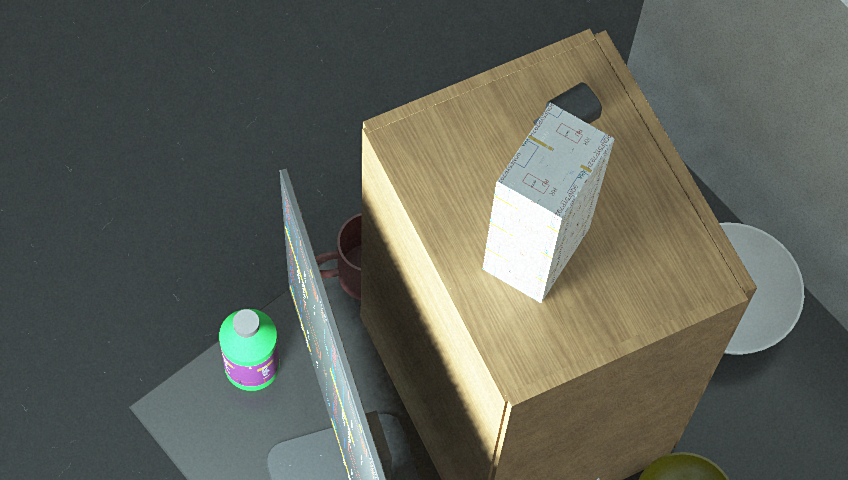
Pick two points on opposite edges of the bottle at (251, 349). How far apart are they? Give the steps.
Physical size ≈ 6.5 cm
Opposite edges: (222, 354), (277, 345)
Apparent size = √((277 − 222)² + (354 − 345)²) = 56 px
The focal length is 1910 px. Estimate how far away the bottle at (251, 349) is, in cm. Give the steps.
Depth = focal length × physical size / apparent size = 1910 × 6.5 / 56 = 221.7 cm
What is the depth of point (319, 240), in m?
3.359
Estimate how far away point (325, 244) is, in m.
3.357
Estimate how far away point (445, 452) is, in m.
2.170
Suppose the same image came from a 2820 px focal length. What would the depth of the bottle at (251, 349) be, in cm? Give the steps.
Depth = focal length × physical size / apparent size = 2820 × 6.5 / 56 = 327.3 cm
